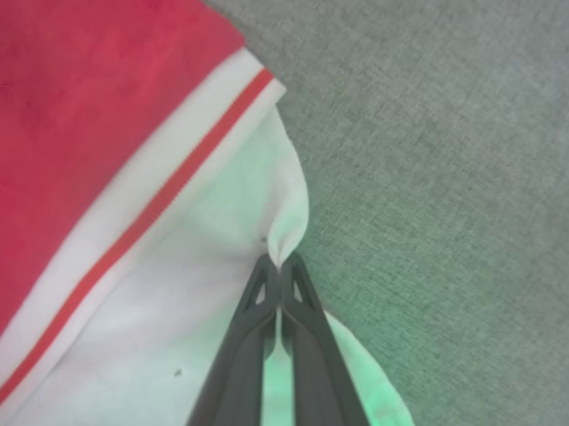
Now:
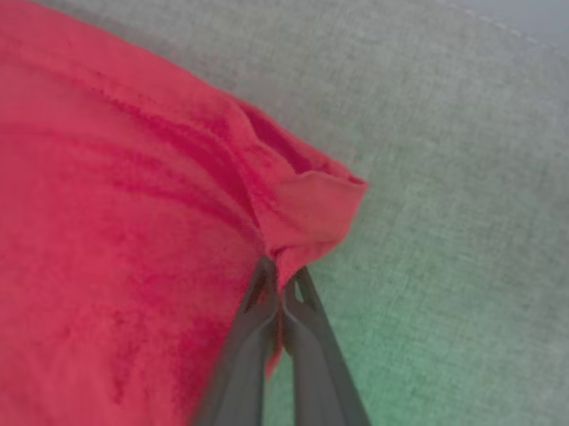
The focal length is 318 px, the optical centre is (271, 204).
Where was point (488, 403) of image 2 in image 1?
[488, 184]
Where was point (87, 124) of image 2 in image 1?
out of view
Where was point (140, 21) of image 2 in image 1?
out of view
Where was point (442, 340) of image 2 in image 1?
[453, 108]
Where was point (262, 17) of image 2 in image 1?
out of view
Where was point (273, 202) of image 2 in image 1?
moved
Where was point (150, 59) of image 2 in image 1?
out of view
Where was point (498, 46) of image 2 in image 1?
out of view
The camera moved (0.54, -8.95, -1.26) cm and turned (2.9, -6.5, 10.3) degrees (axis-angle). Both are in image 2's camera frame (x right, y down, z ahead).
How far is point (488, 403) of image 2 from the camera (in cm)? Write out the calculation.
Match in image 1: (488, 184)
Lens distortion: too large to triangulate
Depth by eye: about 11.3 cm
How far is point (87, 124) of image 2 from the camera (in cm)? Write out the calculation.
Match in image 1: out of view, so can't triangulate
Depth by eye: about 11.5 cm
